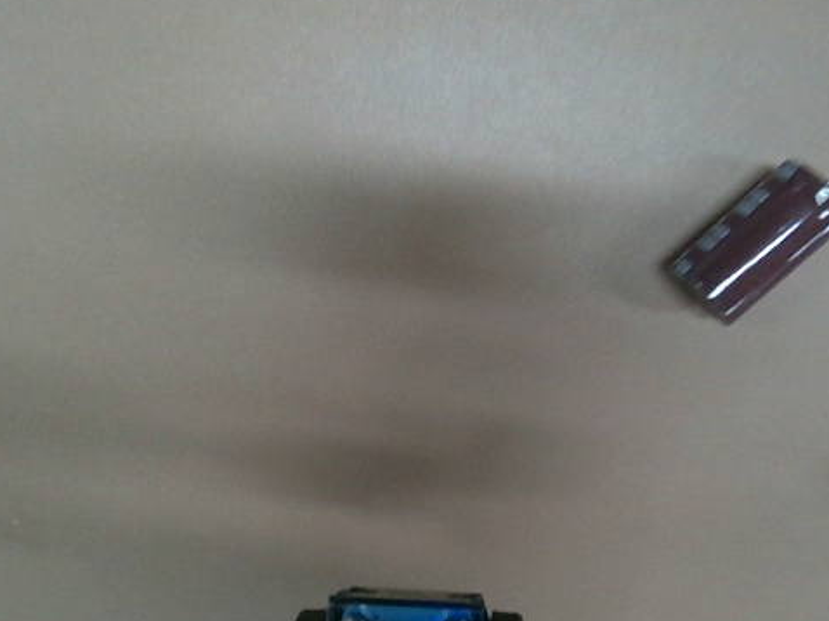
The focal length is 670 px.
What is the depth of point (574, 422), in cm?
27.1
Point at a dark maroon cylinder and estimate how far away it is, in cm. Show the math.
Pixel: (793, 212)
Edges: (732, 207), (790, 272)
Apparent size = √((790 - 732)² + (272 - 207)²) = 87 px
Real size ≈ 2.9 cm
Depth = focal length × real size / apparent size = 670 × 2.9 / 87 = 22.3 cm
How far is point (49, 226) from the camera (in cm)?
24.6
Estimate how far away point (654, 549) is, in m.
0.292
